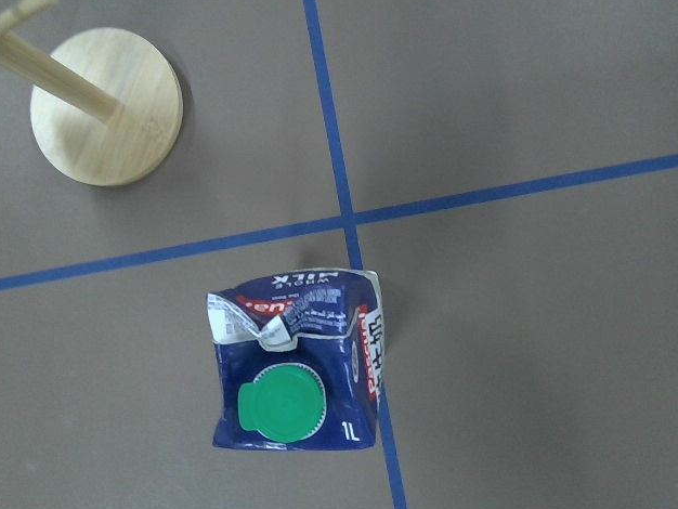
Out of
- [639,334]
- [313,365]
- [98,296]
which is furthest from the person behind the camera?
[98,296]

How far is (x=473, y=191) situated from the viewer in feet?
1.31

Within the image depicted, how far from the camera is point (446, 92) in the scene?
404 mm

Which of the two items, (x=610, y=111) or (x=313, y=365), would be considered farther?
(x=610, y=111)

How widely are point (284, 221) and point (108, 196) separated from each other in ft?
0.50

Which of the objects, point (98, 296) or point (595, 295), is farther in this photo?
point (98, 296)

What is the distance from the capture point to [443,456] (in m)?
0.40

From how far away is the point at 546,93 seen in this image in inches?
15.59

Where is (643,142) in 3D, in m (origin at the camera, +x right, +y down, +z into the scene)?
(0.236, -0.087, 0.388)

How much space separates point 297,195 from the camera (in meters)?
0.41

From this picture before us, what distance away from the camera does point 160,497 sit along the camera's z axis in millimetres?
418

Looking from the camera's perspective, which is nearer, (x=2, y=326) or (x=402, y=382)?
(x=402, y=382)

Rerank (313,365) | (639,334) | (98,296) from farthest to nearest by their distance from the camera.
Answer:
(98,296)
(639,334)
(313,365)

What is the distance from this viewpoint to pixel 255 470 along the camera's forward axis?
1.348 ft

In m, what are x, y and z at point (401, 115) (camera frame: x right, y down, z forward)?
(0.050, -0.112, 0.407)

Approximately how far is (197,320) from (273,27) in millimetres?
251

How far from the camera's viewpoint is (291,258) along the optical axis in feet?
1.35

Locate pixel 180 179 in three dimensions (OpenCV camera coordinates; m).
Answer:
(-0.133, -0.063, 0.423)

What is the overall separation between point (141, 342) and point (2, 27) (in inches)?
9.77

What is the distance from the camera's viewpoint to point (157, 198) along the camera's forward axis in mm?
424

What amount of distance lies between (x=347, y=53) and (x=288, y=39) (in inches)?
1.98

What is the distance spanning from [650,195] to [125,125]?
421 mm

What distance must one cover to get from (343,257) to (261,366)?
0.651 ft
